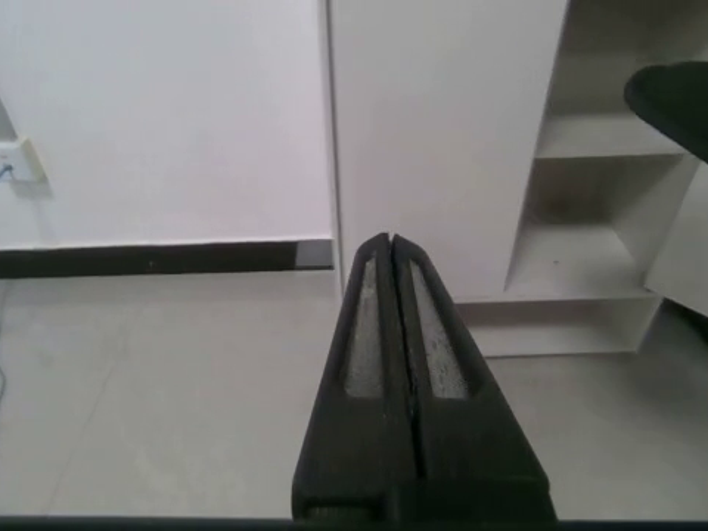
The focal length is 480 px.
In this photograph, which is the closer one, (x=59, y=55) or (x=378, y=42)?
(x=378, y=42)

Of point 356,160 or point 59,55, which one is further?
point 59,55

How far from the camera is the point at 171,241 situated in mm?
821

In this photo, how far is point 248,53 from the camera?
652 millimetres

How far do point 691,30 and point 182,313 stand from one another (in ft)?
2.535

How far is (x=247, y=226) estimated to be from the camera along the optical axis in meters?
0.807

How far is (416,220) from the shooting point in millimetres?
549

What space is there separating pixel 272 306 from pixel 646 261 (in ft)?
1.777

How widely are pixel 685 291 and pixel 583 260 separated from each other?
126mm

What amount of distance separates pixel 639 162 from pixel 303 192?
477 mm

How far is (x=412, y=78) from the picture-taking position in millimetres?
451

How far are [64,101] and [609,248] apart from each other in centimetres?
80.0

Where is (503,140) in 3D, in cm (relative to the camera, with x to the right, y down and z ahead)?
(15.2, -12.6, 49.3)

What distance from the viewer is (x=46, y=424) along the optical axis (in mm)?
648

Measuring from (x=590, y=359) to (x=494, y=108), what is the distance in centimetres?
43.0

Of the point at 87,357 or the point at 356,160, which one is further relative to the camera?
the point at 87,357

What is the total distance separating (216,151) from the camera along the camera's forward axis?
2.395 feet

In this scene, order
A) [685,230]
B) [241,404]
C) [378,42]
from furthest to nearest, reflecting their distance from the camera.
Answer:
[241,404], [685,230], [378,42]

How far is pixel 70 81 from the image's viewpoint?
0.669m

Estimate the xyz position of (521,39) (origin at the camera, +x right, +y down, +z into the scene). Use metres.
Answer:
(0.149, -0.202, 0.433)

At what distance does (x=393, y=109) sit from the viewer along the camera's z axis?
0.468m

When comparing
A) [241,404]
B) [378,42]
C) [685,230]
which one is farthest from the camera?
[241,404]

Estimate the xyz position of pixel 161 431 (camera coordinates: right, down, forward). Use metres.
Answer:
(-0.253, 0.218, 0.635)
